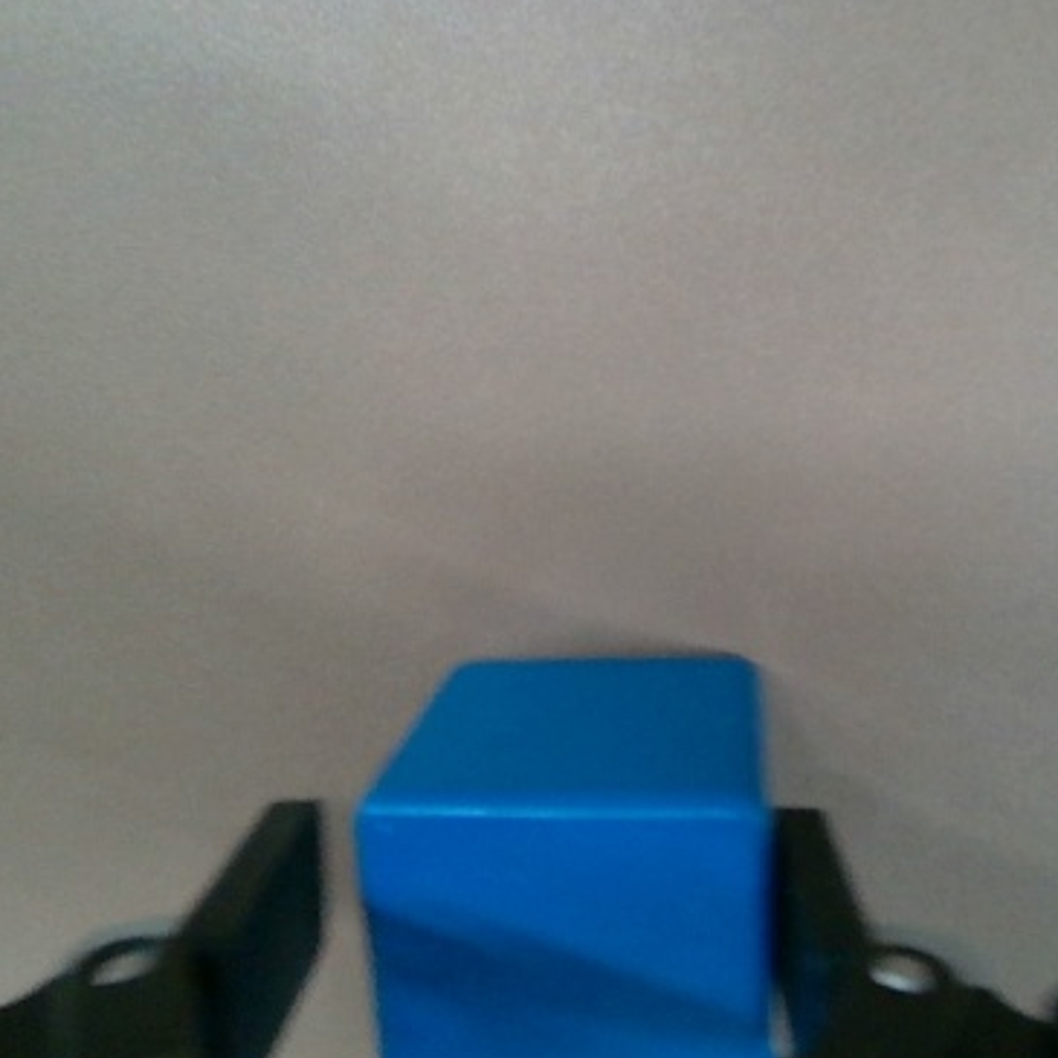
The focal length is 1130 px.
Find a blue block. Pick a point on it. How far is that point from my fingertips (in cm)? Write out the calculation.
Where the fingertips would meet: pixel (553, 862), depth ≈ 16.4 cm
Blue block: pixel (566, 827), depth ≈ 12.9 cm
Forward = object depth − fingertip depth = 12.9 − 16.4 = -3.5 cm
Right of the fingertips ≈ 0.4 cm
Down from the fingertips ≈ -1.7 cm
Total distance = √(forward² + right² + down²) = √((-3.5)² + 0.4² + (-1.7)²) = 3.9 cm
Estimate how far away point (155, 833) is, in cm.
18.9
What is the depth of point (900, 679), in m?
0.173
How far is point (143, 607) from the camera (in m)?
0.182
